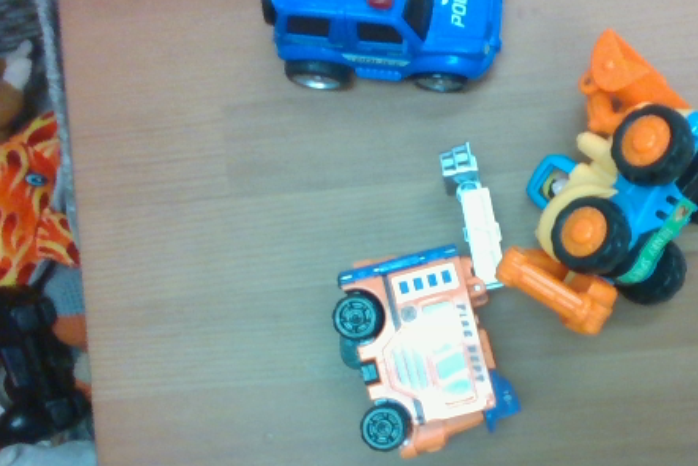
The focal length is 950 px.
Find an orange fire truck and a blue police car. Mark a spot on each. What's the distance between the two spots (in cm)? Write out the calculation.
Orange fire truck: pixel (422, 359), depth: about 33.7 cm
Blue police car: pixel (382, 16), depth: about 31.9 cm
Gap across the image: about 11.5 cm
Depth gap = 33.7 - 31.9 = 1.8 cm
Straight-line distance = sqrt(gap across the image^2 + depth gap^2) = sqrt(11.5^2 + 1.8^2) = 11.6 cm
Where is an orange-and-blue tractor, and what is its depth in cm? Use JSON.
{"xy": [634, 209], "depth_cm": 30.9}
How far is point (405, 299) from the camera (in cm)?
33.8
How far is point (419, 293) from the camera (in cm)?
33.9
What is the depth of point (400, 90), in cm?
37.1
